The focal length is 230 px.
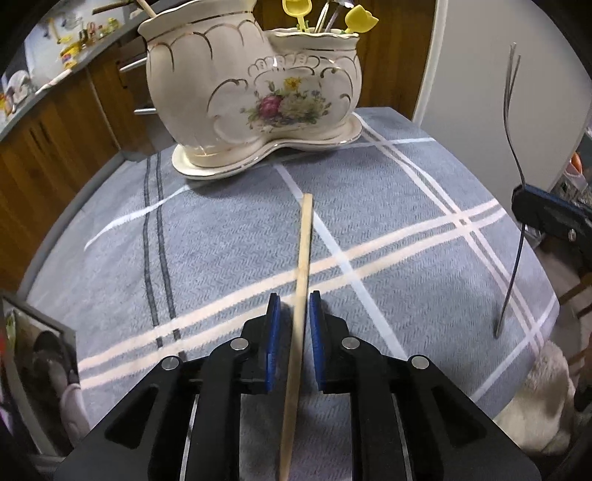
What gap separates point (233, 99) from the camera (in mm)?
121

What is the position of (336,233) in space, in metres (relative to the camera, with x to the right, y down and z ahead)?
(0.028, -0.008, 0.157)

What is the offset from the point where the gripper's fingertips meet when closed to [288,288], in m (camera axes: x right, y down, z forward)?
(-0.005, -0.008, 0.004)

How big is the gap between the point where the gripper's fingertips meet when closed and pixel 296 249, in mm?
38

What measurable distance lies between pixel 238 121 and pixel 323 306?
0.438 feet

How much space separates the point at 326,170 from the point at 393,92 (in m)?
0.323

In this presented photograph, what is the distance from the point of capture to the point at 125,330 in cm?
11.5

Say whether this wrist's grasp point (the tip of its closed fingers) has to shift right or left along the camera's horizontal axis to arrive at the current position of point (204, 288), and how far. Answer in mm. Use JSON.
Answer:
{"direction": "left", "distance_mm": 58}

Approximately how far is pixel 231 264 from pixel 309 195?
3.15 inches

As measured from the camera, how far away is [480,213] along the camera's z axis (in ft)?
0.553

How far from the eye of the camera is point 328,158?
0.671ft

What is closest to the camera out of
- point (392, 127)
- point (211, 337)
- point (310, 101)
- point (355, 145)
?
point (211, 337)

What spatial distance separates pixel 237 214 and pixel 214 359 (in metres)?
0.118

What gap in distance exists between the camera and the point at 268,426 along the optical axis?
91 mm

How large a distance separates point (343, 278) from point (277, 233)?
0.054 metres

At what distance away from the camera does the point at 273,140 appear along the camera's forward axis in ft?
0.597

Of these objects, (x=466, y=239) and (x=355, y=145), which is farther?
(x=355, y=145)

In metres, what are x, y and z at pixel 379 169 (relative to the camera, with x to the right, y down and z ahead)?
(0.079, -0.071, 0.197)

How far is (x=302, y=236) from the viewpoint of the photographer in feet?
0.504

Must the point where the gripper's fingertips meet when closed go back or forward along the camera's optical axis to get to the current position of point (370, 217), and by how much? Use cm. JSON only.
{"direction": "forward", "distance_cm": 3.5}

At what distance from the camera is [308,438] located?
0.086m

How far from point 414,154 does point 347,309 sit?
0.191 meters

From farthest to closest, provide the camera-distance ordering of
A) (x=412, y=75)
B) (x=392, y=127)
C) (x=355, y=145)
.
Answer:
(x=412, y=75) → (x=392, y=127) → (x=355, y=145)

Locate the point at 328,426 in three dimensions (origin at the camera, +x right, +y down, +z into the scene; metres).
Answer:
(0.017, 0.095, 0.090)

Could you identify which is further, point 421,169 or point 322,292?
point 421,169

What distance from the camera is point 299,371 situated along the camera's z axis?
0.108 metres

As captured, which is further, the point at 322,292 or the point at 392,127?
the point at 392,127
